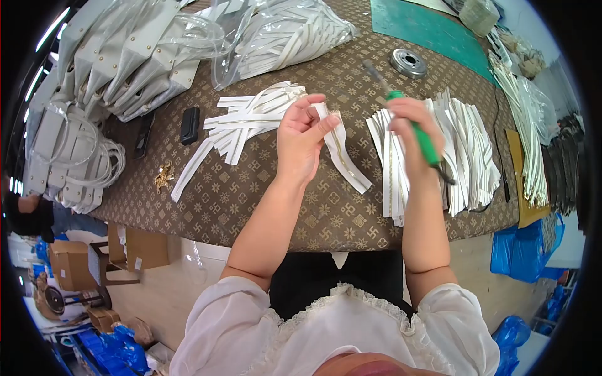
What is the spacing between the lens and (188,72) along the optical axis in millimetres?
461

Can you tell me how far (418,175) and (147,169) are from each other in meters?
0.645

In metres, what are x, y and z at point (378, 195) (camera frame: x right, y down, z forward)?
(0.161, 0.019, 0.360)

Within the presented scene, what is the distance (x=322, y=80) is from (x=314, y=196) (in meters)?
0.290

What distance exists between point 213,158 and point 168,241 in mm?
1207

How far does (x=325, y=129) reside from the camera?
238mm

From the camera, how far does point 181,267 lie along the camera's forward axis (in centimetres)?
116.5

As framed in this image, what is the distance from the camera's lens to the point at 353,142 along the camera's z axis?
384mm

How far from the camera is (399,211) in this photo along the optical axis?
1.119 feet

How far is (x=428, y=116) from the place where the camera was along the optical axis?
0.574 feet

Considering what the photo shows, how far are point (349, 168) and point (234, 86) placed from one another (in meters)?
0.372

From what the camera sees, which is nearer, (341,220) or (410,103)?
(410,103)

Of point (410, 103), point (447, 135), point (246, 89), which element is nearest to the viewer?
point (410, 103)

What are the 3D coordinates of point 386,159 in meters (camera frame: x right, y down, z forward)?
(0.182, -0.056, 0.362)

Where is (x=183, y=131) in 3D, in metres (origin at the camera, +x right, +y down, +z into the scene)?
(-0.294, -0.143, 0.417)

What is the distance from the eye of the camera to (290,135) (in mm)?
256

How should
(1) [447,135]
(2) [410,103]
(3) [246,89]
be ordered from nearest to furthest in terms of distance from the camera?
1. (2) [410,103]
2. (1) [447,135]
3. (3) [246,89]

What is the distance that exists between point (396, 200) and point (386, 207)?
0.96 inches

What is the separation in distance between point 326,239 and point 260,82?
1.349 ft

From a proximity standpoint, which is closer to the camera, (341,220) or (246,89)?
(341,220)

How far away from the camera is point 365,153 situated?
1.243 ft

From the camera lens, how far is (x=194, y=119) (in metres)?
0.423
